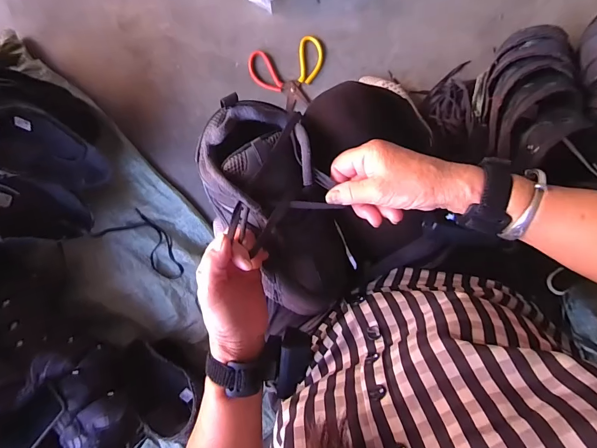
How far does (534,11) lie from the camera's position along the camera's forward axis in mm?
773

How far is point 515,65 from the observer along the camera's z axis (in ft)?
2.15

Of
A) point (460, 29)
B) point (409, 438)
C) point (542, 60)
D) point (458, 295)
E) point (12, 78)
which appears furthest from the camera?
point (460, 29)

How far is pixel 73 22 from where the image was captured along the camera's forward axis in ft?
2.71

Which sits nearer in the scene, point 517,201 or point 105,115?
point 517,201

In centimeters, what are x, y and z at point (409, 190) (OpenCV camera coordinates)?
(9.7, -2.9, 30.7)

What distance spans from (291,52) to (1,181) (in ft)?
2.16

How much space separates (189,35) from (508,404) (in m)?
0.88

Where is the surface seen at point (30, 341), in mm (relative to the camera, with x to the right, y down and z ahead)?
(-528, 232, 692)

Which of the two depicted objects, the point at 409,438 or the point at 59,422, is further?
the point at 59,422

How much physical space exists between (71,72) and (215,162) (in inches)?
27.67

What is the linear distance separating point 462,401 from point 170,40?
0.88m

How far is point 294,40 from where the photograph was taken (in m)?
0.79

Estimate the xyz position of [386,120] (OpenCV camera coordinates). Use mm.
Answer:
(110, -128, 436)

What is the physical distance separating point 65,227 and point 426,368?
78.4 cm

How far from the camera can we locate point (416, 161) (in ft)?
1.02

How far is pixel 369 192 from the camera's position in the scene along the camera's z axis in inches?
12.73

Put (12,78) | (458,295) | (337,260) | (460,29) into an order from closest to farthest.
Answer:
(458,295)
(337,260)
(12,78)
(460,29)

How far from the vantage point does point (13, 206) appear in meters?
0.72

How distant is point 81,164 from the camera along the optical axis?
2.391 feet

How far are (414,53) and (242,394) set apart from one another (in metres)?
0.78

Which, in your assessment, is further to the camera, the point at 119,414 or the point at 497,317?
the point at 119,414

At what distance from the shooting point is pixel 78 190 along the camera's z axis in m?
0.75
